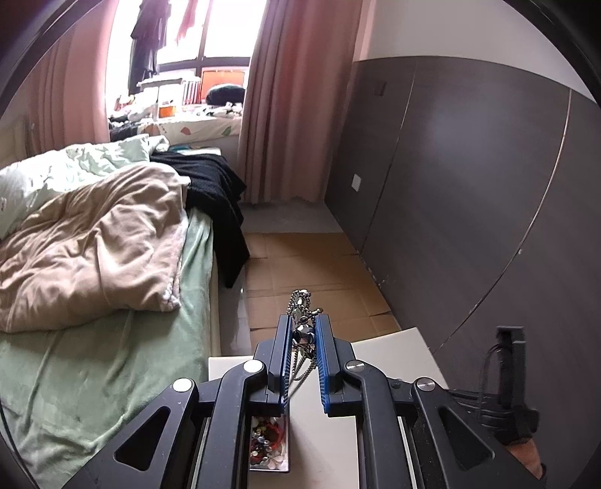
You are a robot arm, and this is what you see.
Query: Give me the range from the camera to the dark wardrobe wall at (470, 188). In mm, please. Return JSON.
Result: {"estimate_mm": 613}
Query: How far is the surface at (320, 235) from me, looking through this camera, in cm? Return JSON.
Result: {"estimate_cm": 150.3}
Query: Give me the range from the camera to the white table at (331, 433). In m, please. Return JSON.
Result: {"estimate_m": 0.292}
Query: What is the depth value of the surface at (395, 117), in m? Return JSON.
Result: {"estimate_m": 0.920}
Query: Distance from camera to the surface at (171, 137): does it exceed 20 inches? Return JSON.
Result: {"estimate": true}
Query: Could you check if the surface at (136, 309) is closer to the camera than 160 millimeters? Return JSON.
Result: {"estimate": false}
